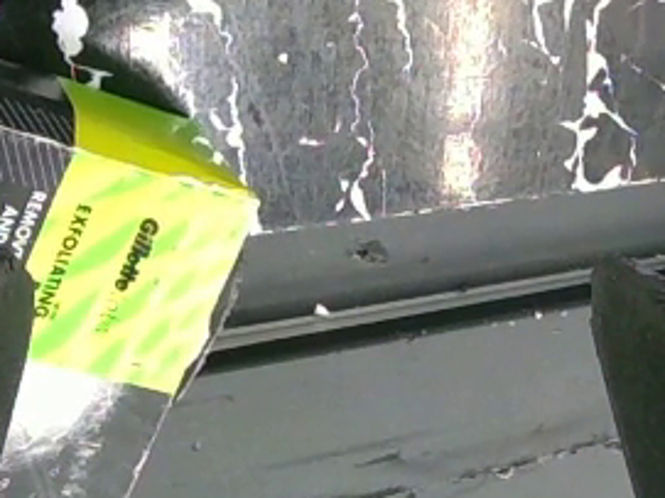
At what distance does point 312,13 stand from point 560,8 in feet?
0.261

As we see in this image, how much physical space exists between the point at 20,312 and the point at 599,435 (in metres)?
0.272

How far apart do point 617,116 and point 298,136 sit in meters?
0.110

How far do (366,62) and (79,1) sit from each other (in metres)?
0.080

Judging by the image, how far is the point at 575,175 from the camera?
311mm

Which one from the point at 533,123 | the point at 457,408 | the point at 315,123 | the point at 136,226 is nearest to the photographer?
the point at 136,226

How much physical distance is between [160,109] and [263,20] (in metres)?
0.035

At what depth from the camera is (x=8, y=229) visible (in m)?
0.192

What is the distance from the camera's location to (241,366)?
0.295 m

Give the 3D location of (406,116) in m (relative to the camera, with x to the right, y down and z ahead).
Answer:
(0.021, -0.039, 0.277)

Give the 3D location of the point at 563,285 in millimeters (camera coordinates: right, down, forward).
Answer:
(81, 12, 338)

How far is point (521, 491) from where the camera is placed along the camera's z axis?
0.362 m

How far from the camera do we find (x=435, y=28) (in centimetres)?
26.7

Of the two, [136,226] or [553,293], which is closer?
[136,226]

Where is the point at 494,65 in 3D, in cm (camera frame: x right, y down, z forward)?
(4.8, -5.5, 28.0)

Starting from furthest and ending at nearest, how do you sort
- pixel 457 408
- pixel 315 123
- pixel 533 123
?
pixel 457 408 → pixel 533 123 → pixel 315 123

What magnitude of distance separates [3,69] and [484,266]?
17.6 cm

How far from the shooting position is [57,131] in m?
0.190

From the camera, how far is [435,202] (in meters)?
0.294

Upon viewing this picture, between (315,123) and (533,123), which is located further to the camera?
(533,123)

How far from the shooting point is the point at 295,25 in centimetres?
25.1

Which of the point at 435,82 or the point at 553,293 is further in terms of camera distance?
the point at 553,293

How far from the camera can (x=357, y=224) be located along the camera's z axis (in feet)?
0.959
